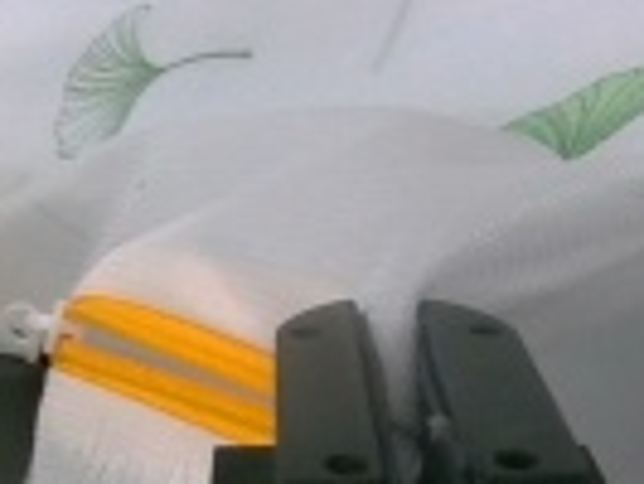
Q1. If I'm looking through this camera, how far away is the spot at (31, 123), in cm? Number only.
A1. 30.2

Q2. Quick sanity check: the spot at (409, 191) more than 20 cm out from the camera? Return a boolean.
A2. false

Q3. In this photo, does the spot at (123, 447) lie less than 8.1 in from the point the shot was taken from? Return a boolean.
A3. true

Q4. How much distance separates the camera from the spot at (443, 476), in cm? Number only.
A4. 8.6

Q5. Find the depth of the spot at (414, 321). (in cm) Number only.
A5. 12.7

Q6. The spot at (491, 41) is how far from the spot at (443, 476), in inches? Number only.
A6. 6.3

